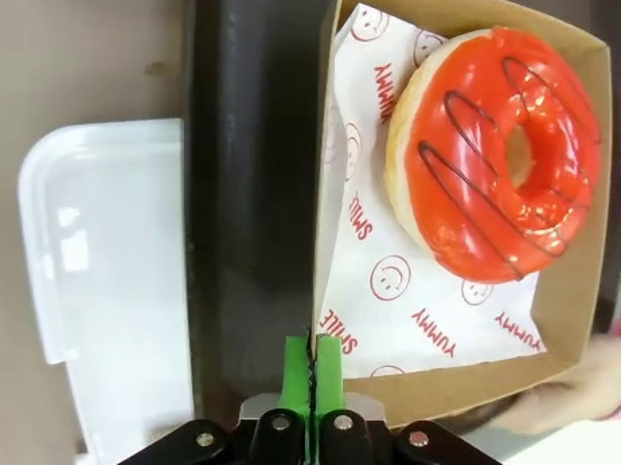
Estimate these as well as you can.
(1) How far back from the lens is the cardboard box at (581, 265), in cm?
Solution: 19.4 centimetres
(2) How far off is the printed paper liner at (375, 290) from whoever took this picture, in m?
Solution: 0.173 metres
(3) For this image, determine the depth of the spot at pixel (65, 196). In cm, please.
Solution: 33.1 centimetres
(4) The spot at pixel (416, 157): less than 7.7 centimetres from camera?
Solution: no
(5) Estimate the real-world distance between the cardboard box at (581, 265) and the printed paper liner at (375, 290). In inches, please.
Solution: 3.9 inches
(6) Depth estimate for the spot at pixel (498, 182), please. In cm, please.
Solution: 14.5 centimetres
